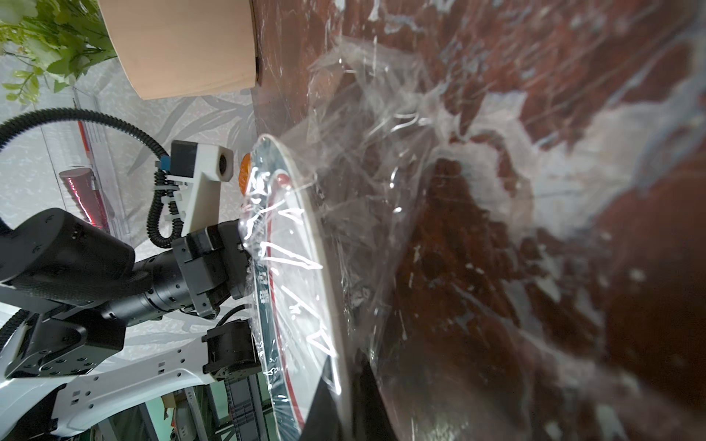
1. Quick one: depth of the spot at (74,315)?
21.5 centimeters
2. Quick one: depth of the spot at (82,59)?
36.8 centimeters
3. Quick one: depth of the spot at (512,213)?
6.6 centimeters
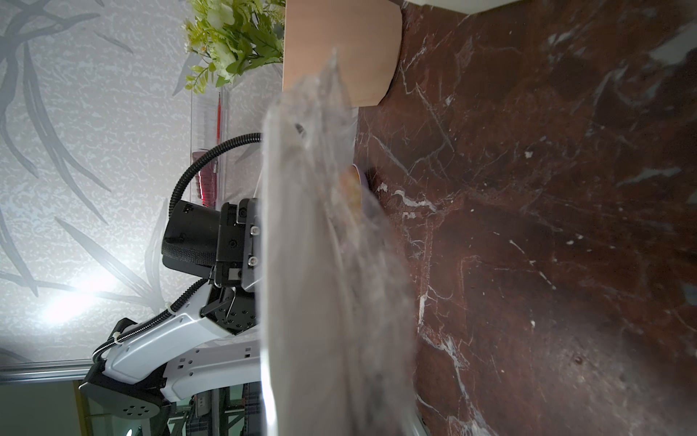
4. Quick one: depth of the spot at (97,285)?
64.7 centimeters
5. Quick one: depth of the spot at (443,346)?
26.5 centimeters
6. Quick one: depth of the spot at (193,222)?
24.5 centimeters
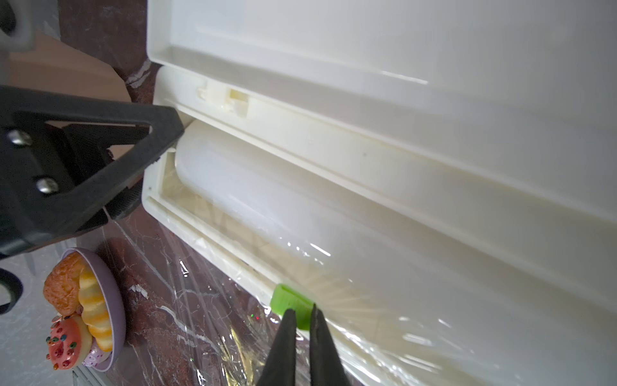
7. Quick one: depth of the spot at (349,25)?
6.8 centimeters
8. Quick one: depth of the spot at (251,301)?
22.4 centimeters
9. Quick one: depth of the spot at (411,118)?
6.5 centimeters
